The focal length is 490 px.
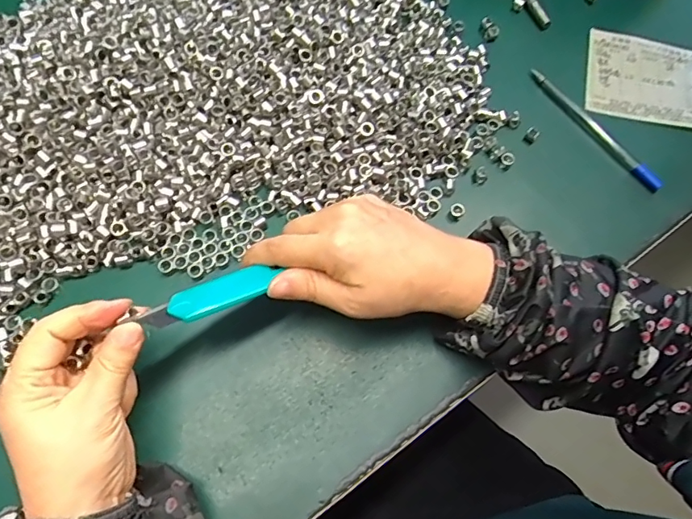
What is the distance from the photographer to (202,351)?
333mm

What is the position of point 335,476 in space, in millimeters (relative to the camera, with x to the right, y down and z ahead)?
(-7, 136, 307)

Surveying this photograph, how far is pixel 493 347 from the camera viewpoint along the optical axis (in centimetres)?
28.9

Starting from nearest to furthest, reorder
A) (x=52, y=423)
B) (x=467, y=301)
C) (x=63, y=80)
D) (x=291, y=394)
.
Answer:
1. (x=52, y=423)
2. (x=467, y=301)
3. (x=291, y=394)
4. (x=63, y=80)

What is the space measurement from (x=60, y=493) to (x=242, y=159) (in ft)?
0.776

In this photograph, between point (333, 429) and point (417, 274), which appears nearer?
point (417, 274)

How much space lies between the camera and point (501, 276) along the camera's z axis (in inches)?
11.56

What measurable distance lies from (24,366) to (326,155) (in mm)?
234

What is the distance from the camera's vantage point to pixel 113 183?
35.1 centimetres

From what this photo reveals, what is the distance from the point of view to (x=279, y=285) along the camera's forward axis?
28.2cm

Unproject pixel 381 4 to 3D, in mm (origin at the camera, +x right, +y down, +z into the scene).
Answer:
(32, -229, 440)

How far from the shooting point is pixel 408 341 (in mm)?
343

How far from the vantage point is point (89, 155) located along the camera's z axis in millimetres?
352

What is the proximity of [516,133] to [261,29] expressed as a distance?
22.8 centimetres

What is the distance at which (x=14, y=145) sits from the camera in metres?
0.355

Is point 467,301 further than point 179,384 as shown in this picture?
No

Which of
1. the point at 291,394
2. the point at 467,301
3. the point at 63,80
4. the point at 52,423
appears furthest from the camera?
the point at 63,80

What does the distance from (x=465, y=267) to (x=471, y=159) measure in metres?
0.129

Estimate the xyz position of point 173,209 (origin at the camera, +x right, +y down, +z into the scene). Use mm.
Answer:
(-124, -36, 353)

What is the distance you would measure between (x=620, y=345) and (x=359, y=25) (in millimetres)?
314

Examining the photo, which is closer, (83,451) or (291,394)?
(83,451)

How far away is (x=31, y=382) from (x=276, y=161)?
0.701 ft

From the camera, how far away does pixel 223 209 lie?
0.360 meters
